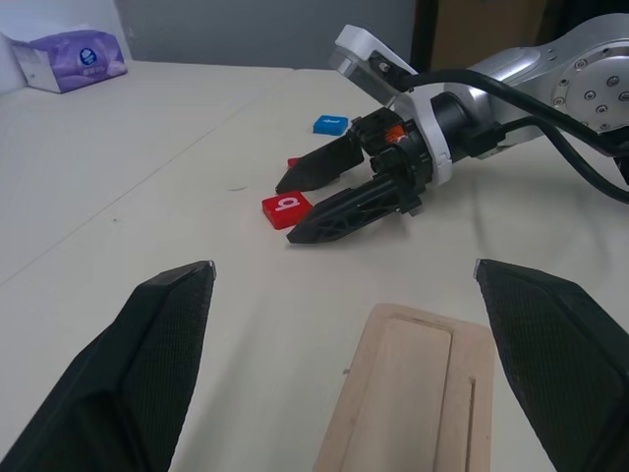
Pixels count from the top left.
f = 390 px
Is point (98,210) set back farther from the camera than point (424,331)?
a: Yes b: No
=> a
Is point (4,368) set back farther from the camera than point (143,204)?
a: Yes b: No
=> b
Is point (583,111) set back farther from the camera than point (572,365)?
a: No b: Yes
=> b
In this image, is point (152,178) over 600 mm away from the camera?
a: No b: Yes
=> a
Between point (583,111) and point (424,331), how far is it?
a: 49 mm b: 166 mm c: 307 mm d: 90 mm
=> b
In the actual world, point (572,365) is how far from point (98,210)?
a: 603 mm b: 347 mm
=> b
